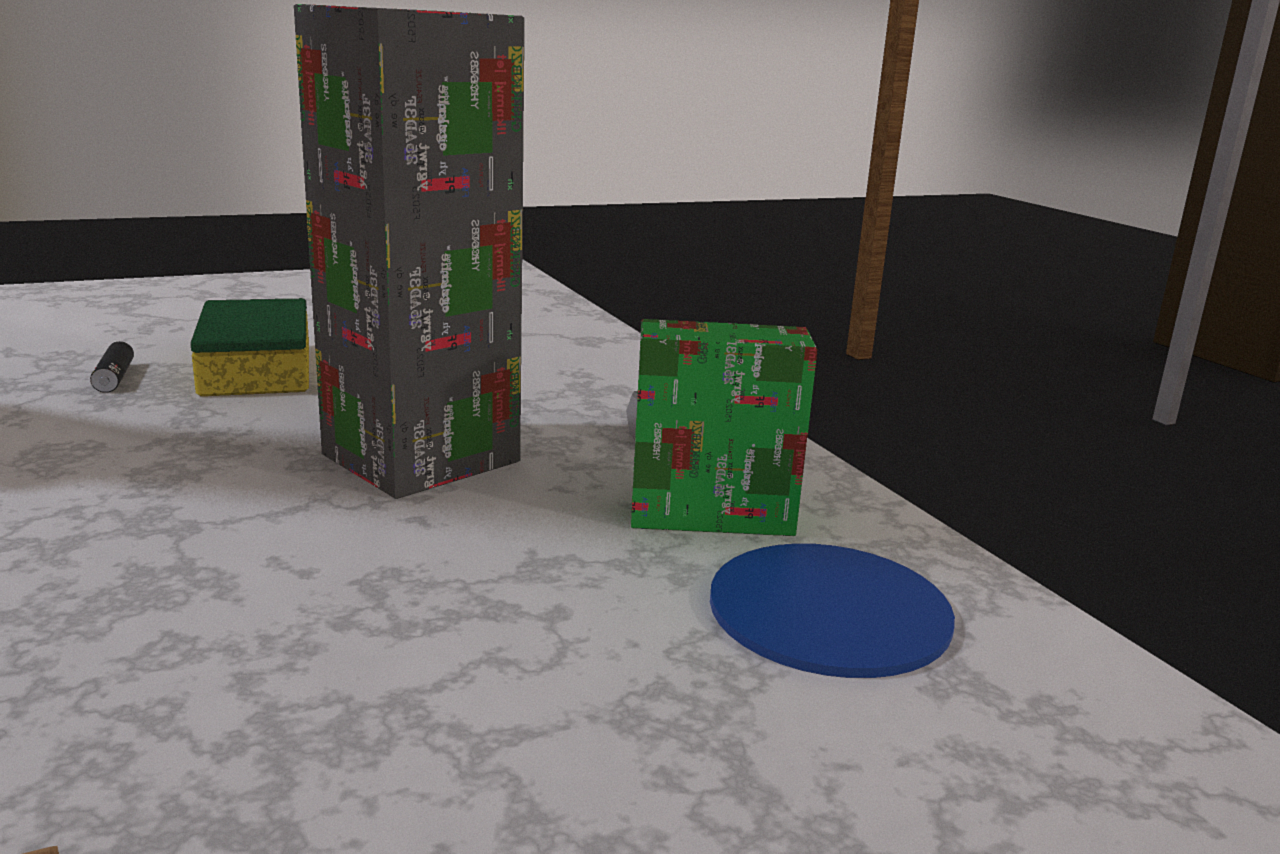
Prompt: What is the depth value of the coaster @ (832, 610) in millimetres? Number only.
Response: 391

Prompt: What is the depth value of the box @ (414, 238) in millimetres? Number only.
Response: 436

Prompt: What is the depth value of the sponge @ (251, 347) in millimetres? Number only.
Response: 574

